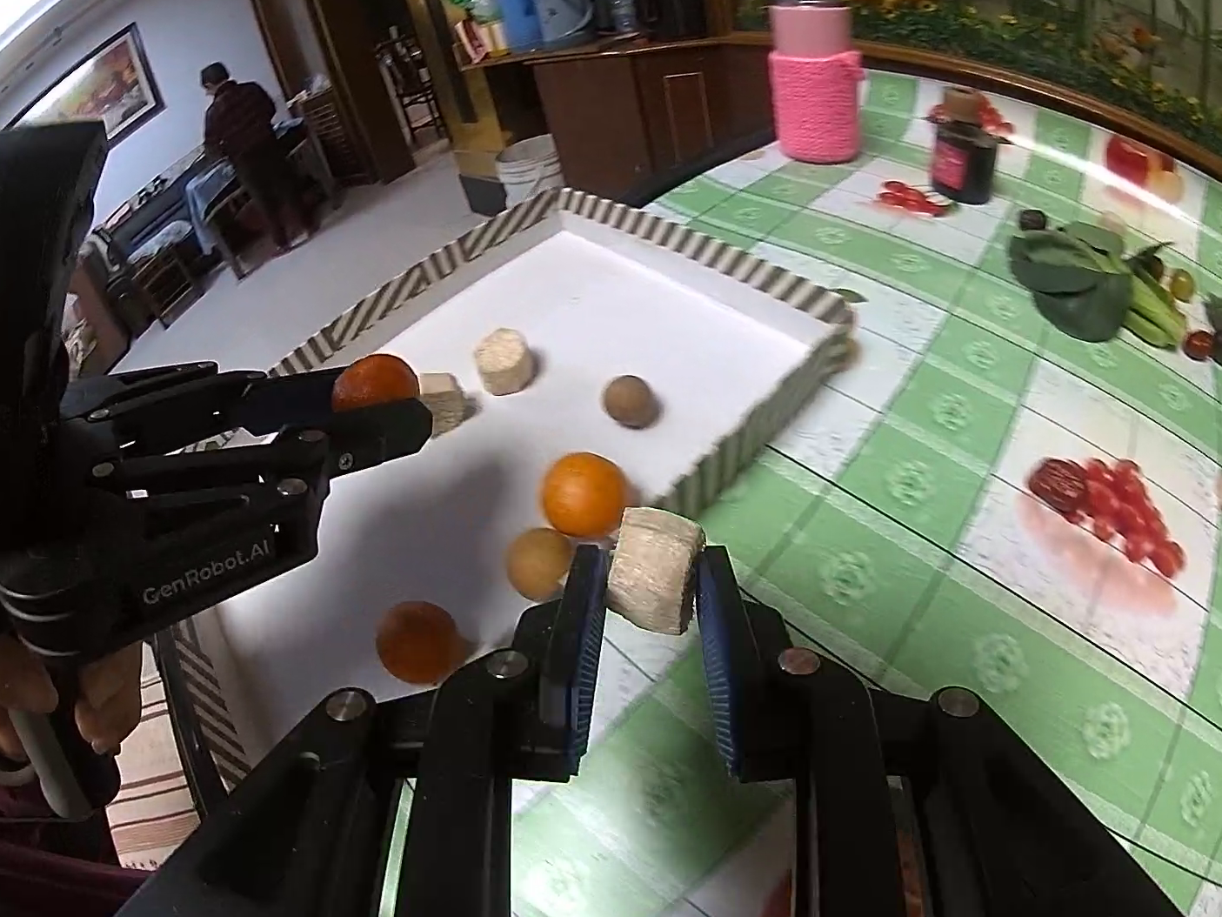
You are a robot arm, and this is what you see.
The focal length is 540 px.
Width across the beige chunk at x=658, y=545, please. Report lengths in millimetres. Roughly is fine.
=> 17 mm
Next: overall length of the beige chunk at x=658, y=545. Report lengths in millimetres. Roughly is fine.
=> 26 mm
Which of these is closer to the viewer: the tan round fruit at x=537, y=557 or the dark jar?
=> The tan round fruit
